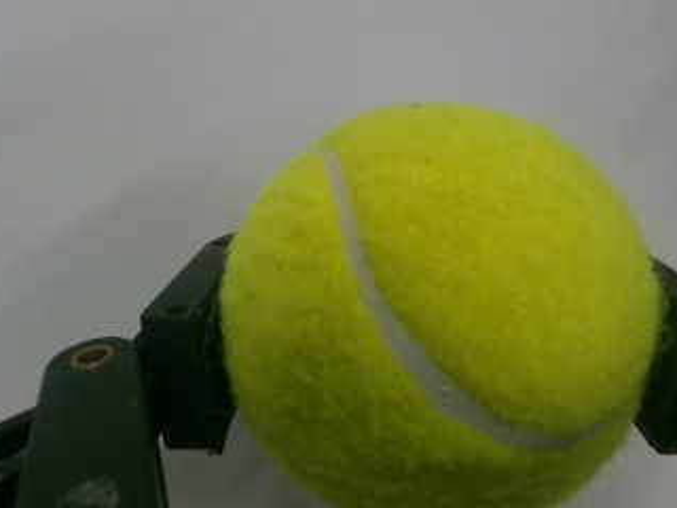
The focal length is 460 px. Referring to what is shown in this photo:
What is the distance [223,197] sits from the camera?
0.13 meters

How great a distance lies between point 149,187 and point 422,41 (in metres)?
0.11

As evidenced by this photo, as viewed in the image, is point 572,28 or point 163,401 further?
point 572,28

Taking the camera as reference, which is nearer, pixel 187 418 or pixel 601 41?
pixel 187 418

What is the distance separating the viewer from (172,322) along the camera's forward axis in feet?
0.23

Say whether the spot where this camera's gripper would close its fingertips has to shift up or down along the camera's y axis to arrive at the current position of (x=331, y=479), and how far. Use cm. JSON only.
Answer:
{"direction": "down", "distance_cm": 2.3}

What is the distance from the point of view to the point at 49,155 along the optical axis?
0.12 m

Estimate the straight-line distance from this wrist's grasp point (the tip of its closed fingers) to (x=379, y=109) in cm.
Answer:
6.7

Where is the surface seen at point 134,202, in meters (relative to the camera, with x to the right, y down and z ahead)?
(-0.054, -0.014, 0.124)

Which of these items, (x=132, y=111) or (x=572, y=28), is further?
(x=572, y=28)

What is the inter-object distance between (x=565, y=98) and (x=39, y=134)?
0.17 m

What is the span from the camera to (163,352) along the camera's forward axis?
0.240ft

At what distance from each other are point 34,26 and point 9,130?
34 millimetres

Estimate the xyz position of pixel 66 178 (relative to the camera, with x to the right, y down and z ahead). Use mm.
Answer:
(-70, -20, 122)

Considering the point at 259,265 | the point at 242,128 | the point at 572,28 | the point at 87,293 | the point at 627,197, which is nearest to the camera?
the point at 259,265

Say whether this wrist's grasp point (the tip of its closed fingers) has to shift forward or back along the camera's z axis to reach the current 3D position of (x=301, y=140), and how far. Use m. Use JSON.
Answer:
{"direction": "forward", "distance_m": 0.029}

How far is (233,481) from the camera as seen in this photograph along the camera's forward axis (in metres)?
0.11

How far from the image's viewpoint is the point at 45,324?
0.11 metres

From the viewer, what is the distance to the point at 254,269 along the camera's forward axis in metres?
0.06

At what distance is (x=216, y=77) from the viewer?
14.2 centimetres

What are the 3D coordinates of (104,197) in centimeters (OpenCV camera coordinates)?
(-6.1, -1.5, 12.3)

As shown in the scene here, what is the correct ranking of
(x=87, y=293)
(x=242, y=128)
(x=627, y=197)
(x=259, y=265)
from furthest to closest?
(x=627, y=197), (x=242, y=128), (x=87, y=293), (x=259, y=265)

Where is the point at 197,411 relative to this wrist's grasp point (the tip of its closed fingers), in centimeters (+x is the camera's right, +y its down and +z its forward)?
(-4.0, 1.9, -3.6)

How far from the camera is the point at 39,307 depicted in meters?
0.11

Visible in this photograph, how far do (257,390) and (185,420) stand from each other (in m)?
0.02

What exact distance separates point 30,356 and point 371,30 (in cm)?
14.1

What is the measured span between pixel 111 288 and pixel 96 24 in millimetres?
82
